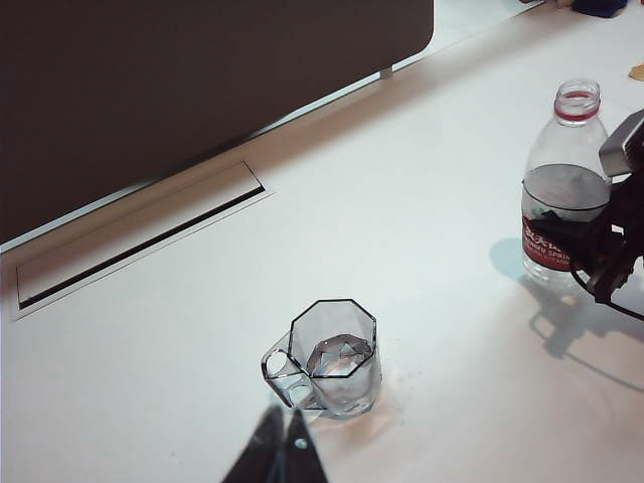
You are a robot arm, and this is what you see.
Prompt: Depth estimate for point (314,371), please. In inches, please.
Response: roughly 19.0 inches

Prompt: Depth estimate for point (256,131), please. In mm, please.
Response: roughly 831 millimeters

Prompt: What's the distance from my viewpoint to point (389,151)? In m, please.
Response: roughly 0.726 meters

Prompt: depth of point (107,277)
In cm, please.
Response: roughly 64.8 centimeters

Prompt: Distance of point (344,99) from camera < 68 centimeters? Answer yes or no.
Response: no

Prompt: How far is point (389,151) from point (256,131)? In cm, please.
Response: roughly 25.9 centimeters

